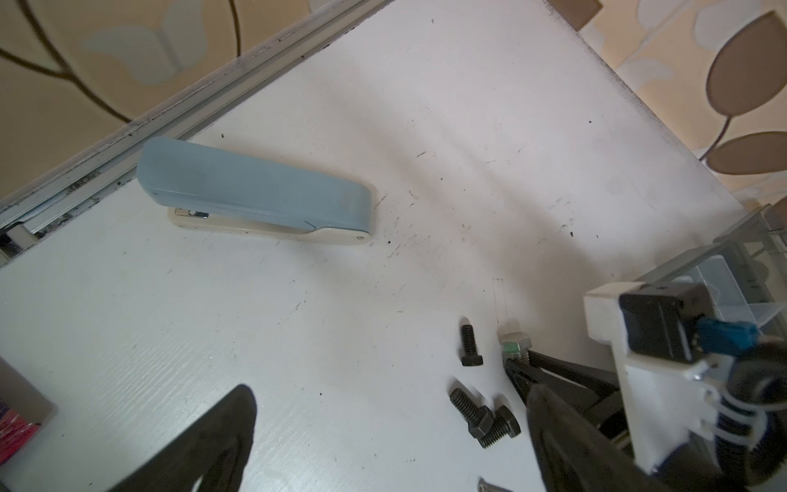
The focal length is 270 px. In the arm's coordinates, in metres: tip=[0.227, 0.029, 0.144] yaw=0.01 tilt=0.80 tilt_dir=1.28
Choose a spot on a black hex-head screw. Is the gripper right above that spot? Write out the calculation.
Black hex-head screw: at (479, 417)
Spot straight below the gripper: (340, 363)
Offset right in the picture ≈ 0.113 m
Offset up in the picture ≈ -0.041 m
Picture right, in the arm's axes = (cos(yaw), sin(yaw)) = (cos(0.01), sin(0.01)) = (1.000, 0.010)
Picture up, in the arm's axes = (-sin(yaw), cos(yaw)) = (-0.010, 1.000)
Move = offset right × picture right + offset up × picture up = 0.113 × (1.000, 0.010) + (-0.041) × (-0.010, 1.000) = (0.113, -0.040) m
Goal = tip + move = (0.227, 0.029) + (0.113, -0.040) = (0.340, -0.011) m
Length of the move = √(0.113² + (-0.040)²) = 0.120 m
Lined up (within 0.02 m)? 0.120 ≥ 0.02, so no
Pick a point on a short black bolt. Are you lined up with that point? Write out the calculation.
Short black bolt: at (471, 359)
Spot straight below the gripper: (340, 363)
Offset right in the picture ≈ 0.111 m
Offset up in the picture ≈ 0.000 m
Picture right, in the arm's axes = (cos(yaw), sin(yaw)) = (cos(0.01), sin(0.01)) = (1.000, 0.010)
Picture up, in the arm's axes = (-sin(yaw), cos(yaw)) = (-0.010, 1.000)
Move = offset right × picture right + offset up × picture up = 0.111 × (1.000, 0.010) + 0.000 × (-0.010, 1.000) = (0.111, 0.001) m
Goal = tip + move = (0.227, 0.029) + (0.111, 0.001) = (0.338, 0.030) m
Length of the move = √(0.111² + 0.001²) = 0.111 m
Lined up (within 0.02 m)? 0.111 ≥ 0.02, so no
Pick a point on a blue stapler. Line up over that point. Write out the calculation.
Blue stapler: at (225, 192)
Spot straight below the gripper: (340, 363)
Offset right in the picture ≈ -0.083 m
Offset up in the picture ≈ 0.101 m
Picture right, in the arm's axes = (cos(yaw), sin(yaw)) = (cos(0.01), sin(0.01)) = (1.000, 0.010)
Picture up, in the arm's axes = (-sin(yaw), cos(yaw)) = (-0.010, 1.000)
Move = offset right × picture right + offset up × picture up = -0.083 × (1.000, 0.010) + 0.101 × (-0.010, 1.000) = (-0.084, 0.100) m
Goal = tip + move = (0.227, 0.029) + (-0.084, 0.100) = (0.143, 0.129) m
Length of the move = √((-0.084)² + 0.100²) = 0.131 m
Lined up to begin with (within 0.02 m)? 0.131 ≥ 0.02, so no
